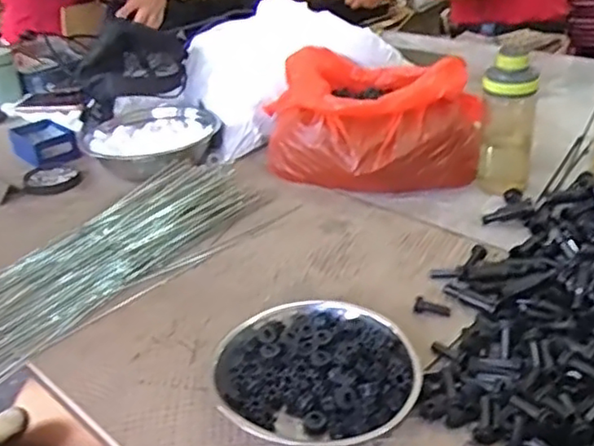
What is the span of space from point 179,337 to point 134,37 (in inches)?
27.91

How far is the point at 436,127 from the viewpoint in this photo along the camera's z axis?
34.80 inches

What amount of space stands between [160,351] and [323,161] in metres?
0.364

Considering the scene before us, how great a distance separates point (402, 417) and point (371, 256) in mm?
280

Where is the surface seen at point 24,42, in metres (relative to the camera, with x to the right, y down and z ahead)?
(-0.650, -0.430, 1.527)

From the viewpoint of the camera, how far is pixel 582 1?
2049 mm

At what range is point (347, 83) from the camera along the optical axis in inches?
42.05

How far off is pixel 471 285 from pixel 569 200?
23.5cm

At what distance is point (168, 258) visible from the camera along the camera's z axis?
0.802 m

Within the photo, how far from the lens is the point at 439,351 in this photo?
0.623 m

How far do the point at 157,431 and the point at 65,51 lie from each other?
1.245m

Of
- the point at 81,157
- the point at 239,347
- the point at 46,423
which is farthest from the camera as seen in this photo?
the point at 46,423

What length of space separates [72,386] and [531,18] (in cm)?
162.5

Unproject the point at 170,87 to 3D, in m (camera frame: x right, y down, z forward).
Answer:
(-0.231, -0.247, 1.168)

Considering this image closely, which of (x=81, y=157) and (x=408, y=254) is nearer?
(x=408, y=254)

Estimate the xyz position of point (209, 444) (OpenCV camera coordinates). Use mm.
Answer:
(-75, 190, 549)

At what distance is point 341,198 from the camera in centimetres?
92.2

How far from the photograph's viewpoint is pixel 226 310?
0.714m

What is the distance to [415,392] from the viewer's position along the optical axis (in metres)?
0.550

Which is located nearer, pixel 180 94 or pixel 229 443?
pixel 229 443

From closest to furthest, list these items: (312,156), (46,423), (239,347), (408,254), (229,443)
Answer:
(229,443) → (239,347) → (408,254) → (312,156) → (46,423)

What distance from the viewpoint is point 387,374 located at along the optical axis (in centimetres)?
57.5

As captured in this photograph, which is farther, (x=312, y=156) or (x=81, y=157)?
(x=81, y=157)
